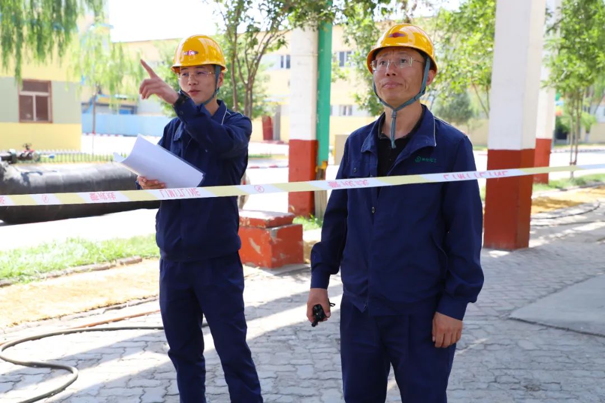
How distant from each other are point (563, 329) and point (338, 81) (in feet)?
155

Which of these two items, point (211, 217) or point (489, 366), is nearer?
point (211, 217)

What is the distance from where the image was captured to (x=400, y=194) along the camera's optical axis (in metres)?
2.41

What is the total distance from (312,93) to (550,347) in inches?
273

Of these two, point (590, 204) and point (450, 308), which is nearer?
point (450, 308)

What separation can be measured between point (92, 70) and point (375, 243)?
29335 millimetres

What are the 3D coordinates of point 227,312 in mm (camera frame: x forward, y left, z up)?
(3141, 387, -576)

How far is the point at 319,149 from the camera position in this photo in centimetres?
1104

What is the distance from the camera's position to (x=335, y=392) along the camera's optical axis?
4051 millimetres

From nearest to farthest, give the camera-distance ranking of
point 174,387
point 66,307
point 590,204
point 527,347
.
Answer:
point 174,387, point 527,347, point 66,307, point 590,204

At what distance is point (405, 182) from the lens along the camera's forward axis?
7.87 ft

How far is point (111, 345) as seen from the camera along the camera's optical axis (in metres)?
4.86

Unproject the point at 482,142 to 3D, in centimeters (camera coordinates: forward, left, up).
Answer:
(5541, -1640, 540)

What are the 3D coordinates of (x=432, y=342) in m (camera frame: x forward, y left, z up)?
(2.42, -0.52, -0.56)

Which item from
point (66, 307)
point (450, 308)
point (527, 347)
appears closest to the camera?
point (450, 308)

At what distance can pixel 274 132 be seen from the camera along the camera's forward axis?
57375 millimetres

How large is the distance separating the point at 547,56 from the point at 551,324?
1237 cm

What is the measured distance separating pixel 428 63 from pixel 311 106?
8414 millimetres

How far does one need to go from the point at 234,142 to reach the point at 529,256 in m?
6.78

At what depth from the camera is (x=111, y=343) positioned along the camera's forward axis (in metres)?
4.91

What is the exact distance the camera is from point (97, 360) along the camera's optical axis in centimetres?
454

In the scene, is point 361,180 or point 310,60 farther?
point 310,60

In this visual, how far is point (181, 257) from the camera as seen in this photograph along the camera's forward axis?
309 cm
